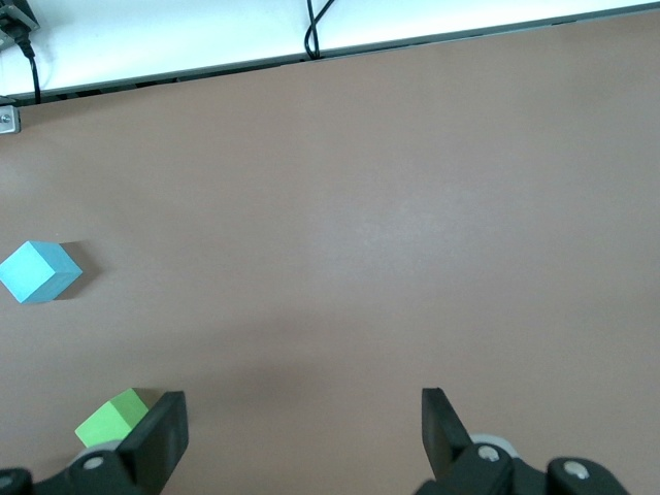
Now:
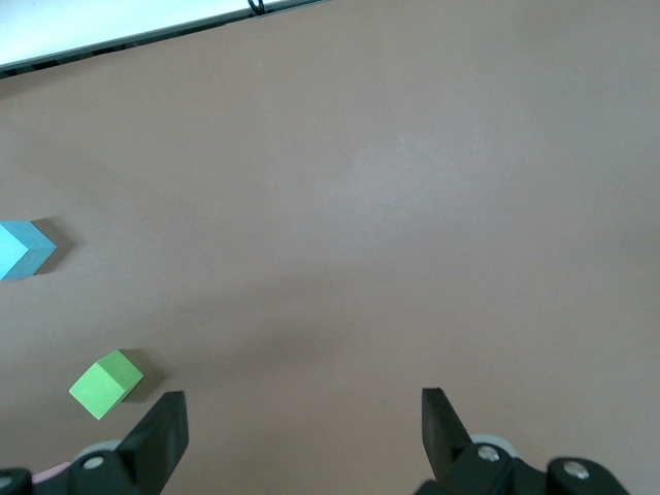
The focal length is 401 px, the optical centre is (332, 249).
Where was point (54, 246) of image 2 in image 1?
[80, 272]
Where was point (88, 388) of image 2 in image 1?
[96, 429]
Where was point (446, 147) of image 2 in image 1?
[493, 201]
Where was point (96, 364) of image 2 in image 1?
[108, 403]
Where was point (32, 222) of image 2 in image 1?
[61, 244]
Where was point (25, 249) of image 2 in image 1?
[51, 272]
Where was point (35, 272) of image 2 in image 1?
[56, 297]
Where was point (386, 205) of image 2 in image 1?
[429, 256]
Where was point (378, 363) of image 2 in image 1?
[412, 425]
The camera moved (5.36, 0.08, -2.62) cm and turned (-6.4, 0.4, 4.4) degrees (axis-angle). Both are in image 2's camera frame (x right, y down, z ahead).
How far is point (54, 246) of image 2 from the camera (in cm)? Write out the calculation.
Same point in image 1: (80, 272)
Lens distortion: small
Corrected for the turn = (80, 272) rotated by (6.4, -0.4, -4.4) degrees = (78, 247)
Shift in x = 78 - 54 = 24 px
Pixels from centre = 78 - 332 = -254 px
Depth = (focal length * move right - pixels from centre * move ahead) / shift = (401 * 5.36 - (-254) * (-2.62)) / 24 = (2149.36 - 665.48) / 24 = 1483.88 / 24 = 61.8 cm
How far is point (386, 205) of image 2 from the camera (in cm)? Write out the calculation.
Same point in image 1: (429, 256)
Lens distortion: small
Corrected for the turn = (429, 256) rotated by (6.4, -0.4, -4.4) degrees = (425, 204)
Shift in x = 425 - 386 = 39 px
Pixels from centre = 425 - 332 = 93 px
Depth = (focal length * move right - pixels from centre * move ahead) / shift = (401 * 5.36 - 93 * (-2.62)) / 39 = (2149.36 - (-243.66)) / 39 = 2393.02 / 39 = 61.4 cm
